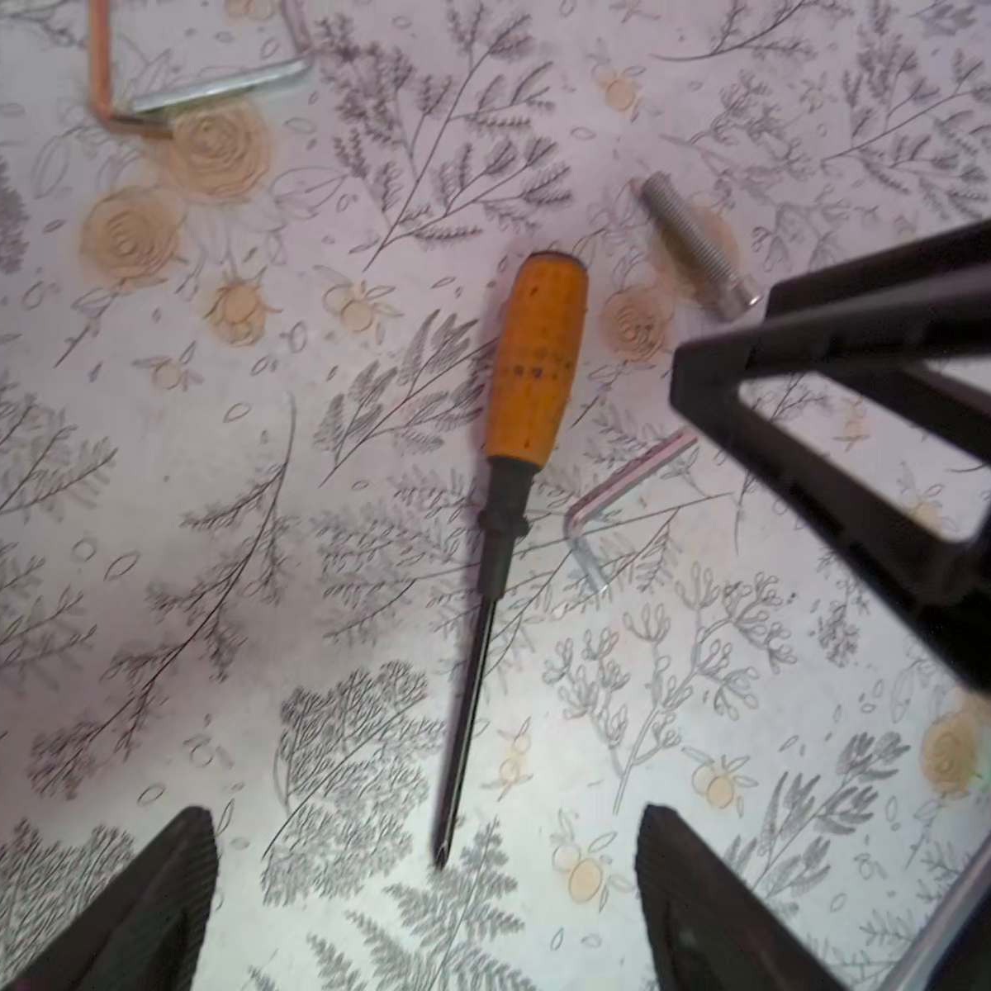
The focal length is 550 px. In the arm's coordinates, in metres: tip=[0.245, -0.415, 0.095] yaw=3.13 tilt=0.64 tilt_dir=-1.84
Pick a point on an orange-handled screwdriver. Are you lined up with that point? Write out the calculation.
Orange-handled screwdriver: at (505, 506)
Going straight down, the gripper lands at: (374, 731)
Offset right in the image ≈ 0.039 m
Offset up in the image ≈ 0.066 m
Image right, in the arm's axes = (cos(yaw), sin(yaw)) = (cos(3.13), sin(3.13)) = (-1.000, 0.012)
Image up, in the arm's axes = (-sin(yaw), cos(yaw)) = (-0.012, -1.000)
Move = offset right × image right + offset up × image up = 0.039 × (-1.000, 0.012) + 0.066 × (-0.012, -1.000) = (-0.040, -0.066) m
New position = tip + move = (0.245, -0.415) + (-0.040, -0.066) = (0.205, -0.481) m
Distance to move = √((-0.040)² + (-0.066)²) = 0.077 m
Lined up (within 0.02 m)? 0.077 ≥ 0.02, so no
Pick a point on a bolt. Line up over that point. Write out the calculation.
Bolt: at (694, 244)
Going straight down, the gripper lands at: (374, 731)
Offset right in the image ≈ 0.118 m
Offset up in the image ≈ 0.165 m
Image right, in the arm's axes = (cos(yaw), sin(yaw)) = (cos(3.13), sin(3.13)) = (-1.000, 0.012)
Image up, in the arm's axes = (-sin(yaw), cos(yaw)) = (-0.012, -1.000)
Move = offset right × image right + offset up × image up = 0.118 × (-1.000, 0.012) + 0.165 × (-0.012, -1.000) = (-0.120, -0.164) m
New position = tip + move = (0.245, -0.415) + (-0.120, -0.164) = (0.125, -0.579) m
Distance to move = √((-0.120)² + (-0.164)²) = 0.203 m
Lined up before the move (within 0.02 m)? 0.203 ≥ 0.02, so no
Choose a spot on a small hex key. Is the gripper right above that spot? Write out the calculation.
Small hex key: at (629, 476)
Going straight down, the gripper lands at: (374, 731)
Offset right in the image ≈ 0.089 m
Offset up in the image ≈ 0.080 m
Image right, in the arm's axes = (cos(yaw), sin(yaw)) = (cos(3.13), sin(3.13)) = (-1.000, 0.012)
Image up, in the arm's axes = (-sin(yaw), cos(yaw)) = (-0.012, -1.000)
Move = offset right × image right + offset up × image up = 0.089 × (-1.000, 0.012) + 0.080 × (-0.012, -1.000) = (-0.090, -0.079) m
New position = tip + move = (0.245, -0.415) + (-0.090, -0.079) = (0.155, -0.494) m
Distance to move = √((-0.090)² + (-0.079)²) = 0.120 m
Lined up (within 0.02 m)? 0.120 ≥ 0.02, so no
